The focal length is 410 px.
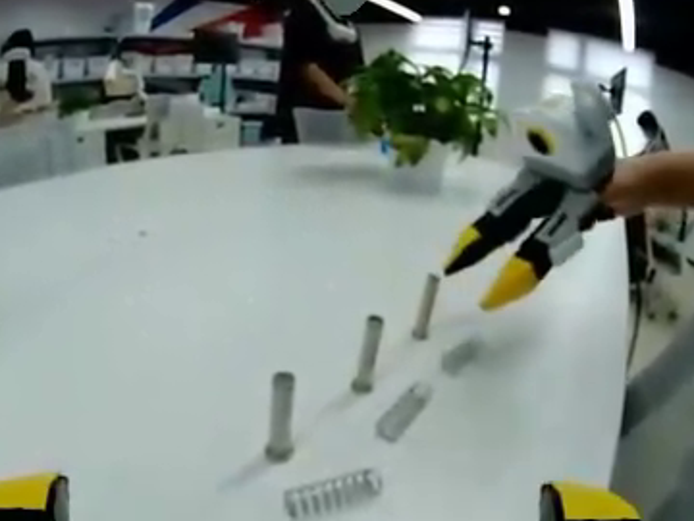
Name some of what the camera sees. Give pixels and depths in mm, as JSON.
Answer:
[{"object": "potted plant", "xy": [421, 107], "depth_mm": 866}]

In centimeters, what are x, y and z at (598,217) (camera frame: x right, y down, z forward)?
(21.7, -4.1, 30.4)

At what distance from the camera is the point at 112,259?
0.434 m

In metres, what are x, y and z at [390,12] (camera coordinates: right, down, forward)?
(0.635, -3.335, 4.764)

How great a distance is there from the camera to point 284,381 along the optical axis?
0.646 feet

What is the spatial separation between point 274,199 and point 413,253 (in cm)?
30.5

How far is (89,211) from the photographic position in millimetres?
596

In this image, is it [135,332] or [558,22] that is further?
[558,22]

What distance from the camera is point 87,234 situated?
0.501 metres

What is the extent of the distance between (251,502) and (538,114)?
32.7cm

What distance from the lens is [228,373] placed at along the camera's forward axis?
0.281m

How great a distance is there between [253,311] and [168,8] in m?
5.131

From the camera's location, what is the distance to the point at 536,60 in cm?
396.9

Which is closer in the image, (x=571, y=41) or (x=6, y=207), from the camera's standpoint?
(x=6, y=207)

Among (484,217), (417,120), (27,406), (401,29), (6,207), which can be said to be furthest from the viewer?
(401,29)

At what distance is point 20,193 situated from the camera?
0.694 m

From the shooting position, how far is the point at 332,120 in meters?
1.499

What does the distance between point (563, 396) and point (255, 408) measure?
0.249 metres
